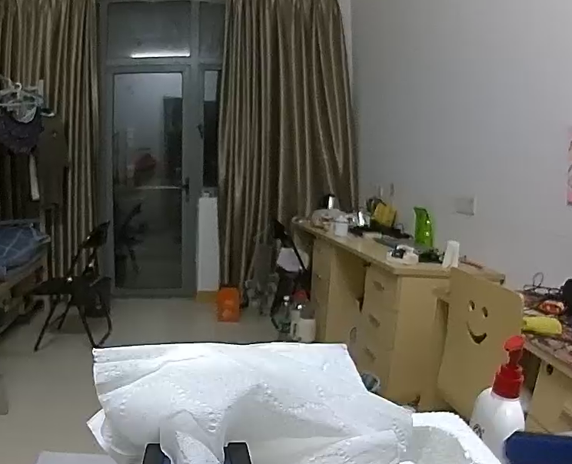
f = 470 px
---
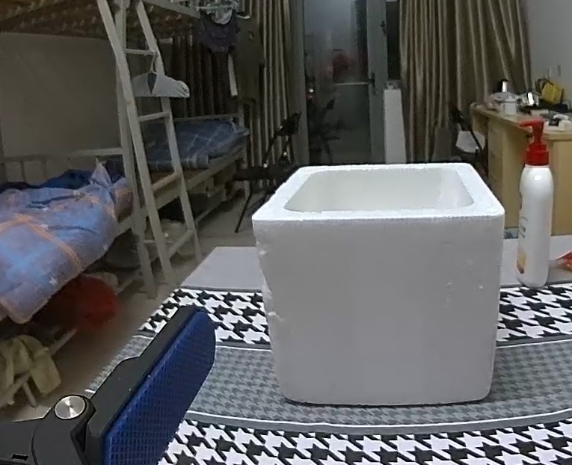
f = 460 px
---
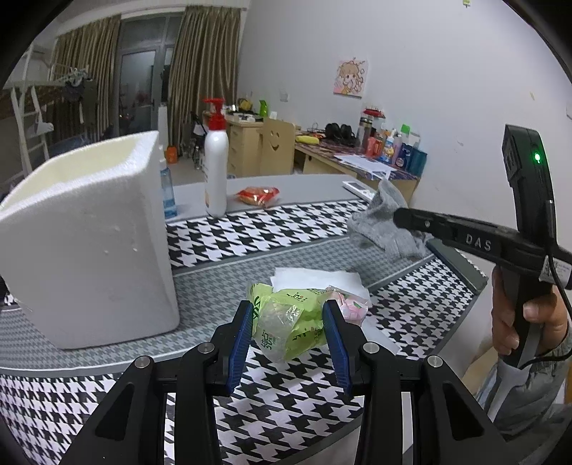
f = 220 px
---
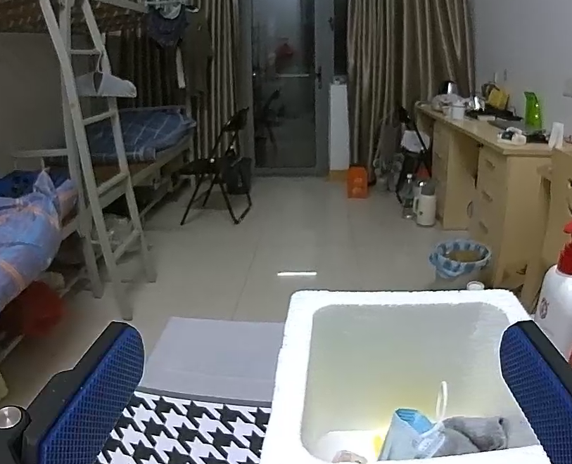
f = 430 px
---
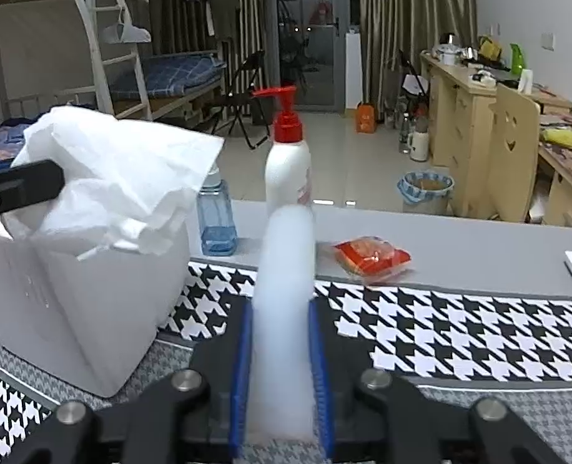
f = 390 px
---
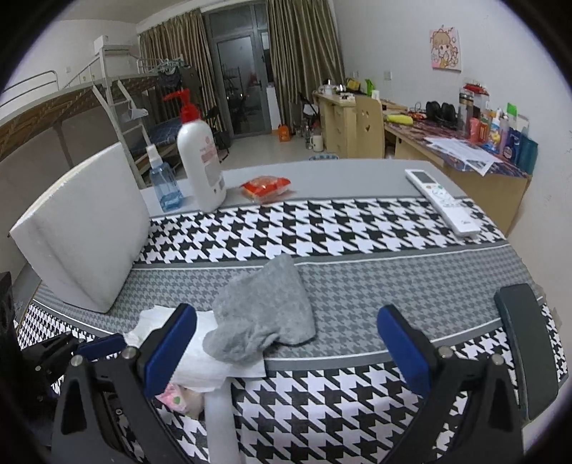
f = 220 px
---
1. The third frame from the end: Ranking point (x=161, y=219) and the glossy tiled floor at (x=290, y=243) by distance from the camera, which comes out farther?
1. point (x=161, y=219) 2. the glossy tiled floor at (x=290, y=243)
1.
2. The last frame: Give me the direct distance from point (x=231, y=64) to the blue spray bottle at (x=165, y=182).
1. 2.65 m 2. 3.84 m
2.
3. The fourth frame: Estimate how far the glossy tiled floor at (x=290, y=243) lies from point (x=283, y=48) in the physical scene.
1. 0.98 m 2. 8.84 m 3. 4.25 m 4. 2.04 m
4.
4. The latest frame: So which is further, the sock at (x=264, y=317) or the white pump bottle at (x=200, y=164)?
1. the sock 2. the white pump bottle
2.
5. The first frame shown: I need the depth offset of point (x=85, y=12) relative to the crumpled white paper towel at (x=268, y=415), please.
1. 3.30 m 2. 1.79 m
1.
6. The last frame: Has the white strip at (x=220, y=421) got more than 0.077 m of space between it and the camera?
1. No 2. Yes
2.
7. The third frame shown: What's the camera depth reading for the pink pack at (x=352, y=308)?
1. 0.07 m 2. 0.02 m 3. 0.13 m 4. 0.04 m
3.
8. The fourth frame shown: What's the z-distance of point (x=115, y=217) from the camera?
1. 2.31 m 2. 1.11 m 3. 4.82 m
1.
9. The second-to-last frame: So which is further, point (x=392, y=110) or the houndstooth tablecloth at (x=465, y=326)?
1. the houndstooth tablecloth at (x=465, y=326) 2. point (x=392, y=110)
2.
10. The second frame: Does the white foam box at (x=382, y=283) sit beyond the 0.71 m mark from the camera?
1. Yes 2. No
2.
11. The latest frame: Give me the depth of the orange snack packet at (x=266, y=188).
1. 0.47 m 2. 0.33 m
2.
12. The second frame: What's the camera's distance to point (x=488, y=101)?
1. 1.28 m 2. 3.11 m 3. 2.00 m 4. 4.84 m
2.
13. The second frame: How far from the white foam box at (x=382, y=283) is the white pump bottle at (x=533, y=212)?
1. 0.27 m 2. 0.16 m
1.
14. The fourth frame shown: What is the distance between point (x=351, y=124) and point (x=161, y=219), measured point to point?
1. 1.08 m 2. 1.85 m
2.
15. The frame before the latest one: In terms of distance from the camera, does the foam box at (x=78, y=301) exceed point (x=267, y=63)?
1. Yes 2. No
2.
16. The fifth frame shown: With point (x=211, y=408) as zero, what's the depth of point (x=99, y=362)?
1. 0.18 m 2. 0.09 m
1.
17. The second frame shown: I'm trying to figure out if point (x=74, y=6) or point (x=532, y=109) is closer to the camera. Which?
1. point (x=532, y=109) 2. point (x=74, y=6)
2.
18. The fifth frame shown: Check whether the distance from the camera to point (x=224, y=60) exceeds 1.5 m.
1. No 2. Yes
2.
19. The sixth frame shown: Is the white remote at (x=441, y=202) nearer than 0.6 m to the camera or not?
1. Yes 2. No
1.
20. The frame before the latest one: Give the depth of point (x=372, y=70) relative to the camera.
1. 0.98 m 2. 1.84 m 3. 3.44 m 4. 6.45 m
3.
